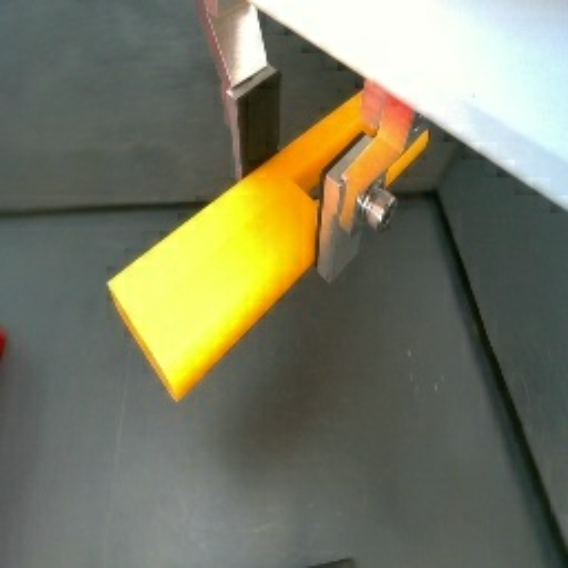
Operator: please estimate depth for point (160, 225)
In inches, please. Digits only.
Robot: 11.6
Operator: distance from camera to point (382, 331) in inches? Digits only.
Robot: 9.9
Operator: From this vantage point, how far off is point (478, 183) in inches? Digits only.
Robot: 10.9
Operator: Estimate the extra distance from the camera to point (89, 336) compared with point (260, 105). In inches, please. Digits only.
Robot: 4.5
